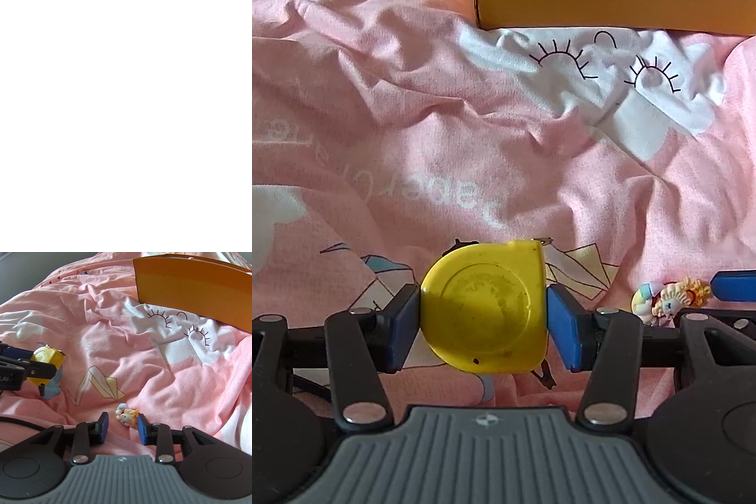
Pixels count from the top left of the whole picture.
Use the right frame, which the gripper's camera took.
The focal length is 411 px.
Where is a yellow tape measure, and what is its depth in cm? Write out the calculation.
Pixel: (487, 305)
Edge pixels: (481, 242), (486, 374)
Apparent span = √((486 - 481)² + (374 - 242)²) = 132 px
True span ≈ 5.1 cm
Depth = focal length · true span / apparent span = 411 · 5.1 / 132 = 15.9 cm
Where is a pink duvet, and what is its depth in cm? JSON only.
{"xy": [319, 76], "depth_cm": 26.2}
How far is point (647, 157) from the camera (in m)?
0.308
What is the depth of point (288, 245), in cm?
17.5
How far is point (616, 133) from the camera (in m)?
0.317
